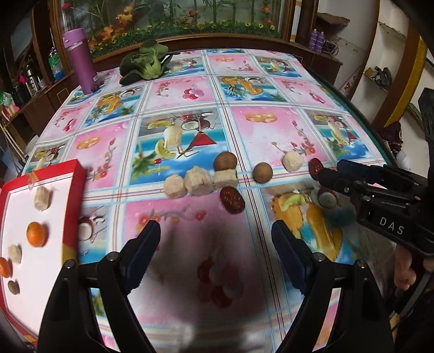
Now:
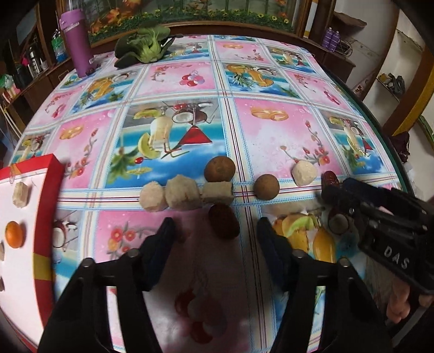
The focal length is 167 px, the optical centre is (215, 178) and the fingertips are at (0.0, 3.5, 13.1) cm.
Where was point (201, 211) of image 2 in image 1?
[213, 194]
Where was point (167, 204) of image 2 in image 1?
[187, 191]
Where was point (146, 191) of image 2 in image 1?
[169, 182]
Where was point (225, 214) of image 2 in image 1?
[232, 195]
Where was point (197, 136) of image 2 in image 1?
[204, 140]
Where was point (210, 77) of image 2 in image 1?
[208, 90]
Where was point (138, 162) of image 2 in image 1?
[157, 162]
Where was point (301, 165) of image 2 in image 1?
[289, 155]
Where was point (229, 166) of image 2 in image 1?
[233, 157]
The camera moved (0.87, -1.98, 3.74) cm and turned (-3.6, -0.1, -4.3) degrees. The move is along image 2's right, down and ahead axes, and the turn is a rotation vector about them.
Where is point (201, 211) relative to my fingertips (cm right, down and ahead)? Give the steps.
In image 1: (213, 194)
Lens distortion: small
Without the rotation = (213, 194) rotated by (3.6, 0.1, 4.3) degrees = (213, 183)
Parallax in y = 183 − 211 = -28 px
Pixels from centre = 183 − 178 = 5 px
Depth = (focal length × move down − pixels from centre × move ahead) ÷ parallax = (167 × (-1.98) − 5 × 3.74) ÷ (-28) = (-330.66 − 18.7) ÷ (-28) = -349.36 ÷ (-28) = 12.5 cm
Right of the camera = (x − centre x) × depth ÷ focal length = (201 − 215) × 12.5 ÷ 167 = -1.0 cm
Down from the camera = (y − centre y) × depth ÷ focal length = (211 − 178) × 12.5 ÷ 167 = 2.5 cm
From the fingertips = (right, down, depth) − fingertips = (-1.0, 2.5, 12.5) − (0.0, 3.5, 13.1) = (-1.0, -1.0, -0.6) cm
Between the fingers? maybe
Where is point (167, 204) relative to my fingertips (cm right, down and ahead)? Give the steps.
In image 1: (187, 191)
Lens distortion: small
Without the rotation = (187, 191) rotated by (3.6, 0.1, 4.3) degrees = (187, 178)
Parallax in y = 178 − 204 = -26 px
Pixels from centre = 178 − 178 = 0 px
Depth = (focal length × move down − pixels from centre × move ahead) ÷ parallax = (167 × (-1.98) − 0 × 3.74) ÷ (-26) = (-330.66 − 0) ÷ (-26) = -330.66 ÷ (-26) = 12.7 cm
Right of the camera ≈ -3.8 cm
Down from the camera ≈ 2.1 cm
From the fingertips = (right, down, depth) − fingertips = (-3.8, 2.1, 12.7) − (0.0, 3.5, 13.1) = (-3.8, -1.4, -0.4) cm
Between the fingers? maybe
